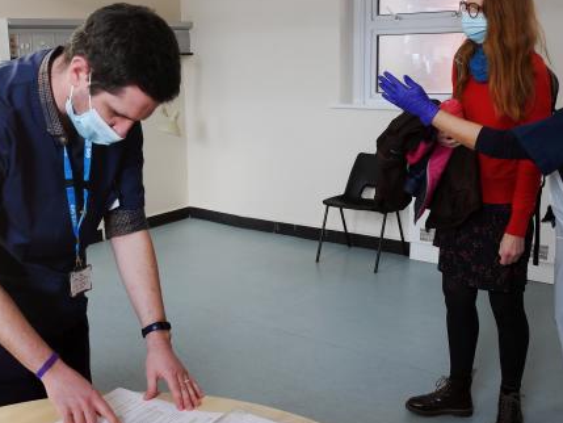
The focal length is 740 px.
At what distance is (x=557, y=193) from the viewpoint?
6.57 feet

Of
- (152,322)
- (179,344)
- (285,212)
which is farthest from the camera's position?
(285,212)

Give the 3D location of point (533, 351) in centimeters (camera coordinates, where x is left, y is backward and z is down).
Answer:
(-119, -344, 66)

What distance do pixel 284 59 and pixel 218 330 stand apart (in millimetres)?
2443

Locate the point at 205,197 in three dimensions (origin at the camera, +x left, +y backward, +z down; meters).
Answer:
(0.64, -6.23, -0.11)

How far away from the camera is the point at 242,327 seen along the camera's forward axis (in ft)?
12.5

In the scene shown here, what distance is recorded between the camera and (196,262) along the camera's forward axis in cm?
501

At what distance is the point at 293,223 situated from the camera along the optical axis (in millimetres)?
5664

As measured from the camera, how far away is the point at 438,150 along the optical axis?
2536mm

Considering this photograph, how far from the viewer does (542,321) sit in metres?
3.82

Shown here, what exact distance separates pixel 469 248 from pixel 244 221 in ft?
11.7

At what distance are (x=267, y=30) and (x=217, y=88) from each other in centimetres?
69

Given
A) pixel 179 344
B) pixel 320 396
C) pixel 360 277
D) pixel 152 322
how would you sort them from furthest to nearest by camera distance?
pixel 360 277, pixel 179 344, pixel 320 396, pixel 152 322

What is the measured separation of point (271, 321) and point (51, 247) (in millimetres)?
2417

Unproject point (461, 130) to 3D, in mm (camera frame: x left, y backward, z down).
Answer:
(-521, -2144, -233)

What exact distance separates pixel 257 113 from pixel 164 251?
131cm

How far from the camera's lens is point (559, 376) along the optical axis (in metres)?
3.16

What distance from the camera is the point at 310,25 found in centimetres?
526

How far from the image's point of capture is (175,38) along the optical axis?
1338 millimetres

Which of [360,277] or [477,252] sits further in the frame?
[360,277]

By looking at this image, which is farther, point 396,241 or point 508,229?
point 396,241

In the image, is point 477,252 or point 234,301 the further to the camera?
point 234,301

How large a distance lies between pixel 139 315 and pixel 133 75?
23.9 inches
